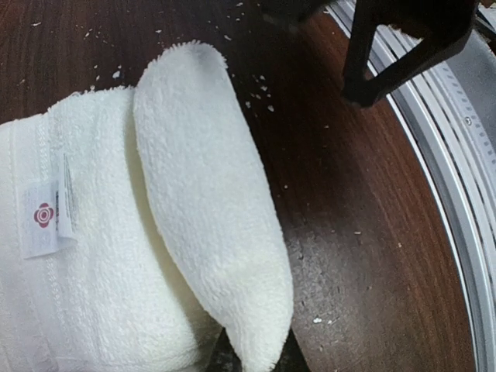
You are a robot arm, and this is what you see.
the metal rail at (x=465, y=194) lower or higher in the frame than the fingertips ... higher
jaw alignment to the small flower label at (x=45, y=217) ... 7.8 cm to the left / 4.8 cm up
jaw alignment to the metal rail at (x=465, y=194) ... 18.0 cm to the right / 1.4 cm up
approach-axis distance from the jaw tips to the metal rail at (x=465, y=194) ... 9.9 cm
